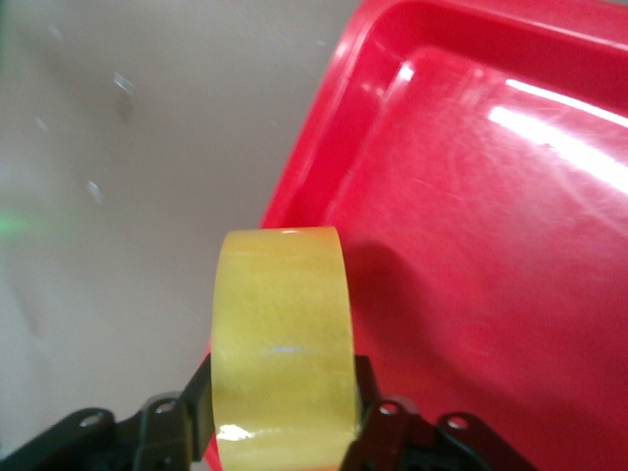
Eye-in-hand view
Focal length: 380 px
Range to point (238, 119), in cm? 28.7cm
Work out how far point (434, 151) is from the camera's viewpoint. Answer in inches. 7.7in
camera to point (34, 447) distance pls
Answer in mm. 97mm
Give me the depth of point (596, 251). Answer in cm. 15.5cm
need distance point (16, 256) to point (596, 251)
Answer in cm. 76.5cm
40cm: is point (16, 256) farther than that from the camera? yes
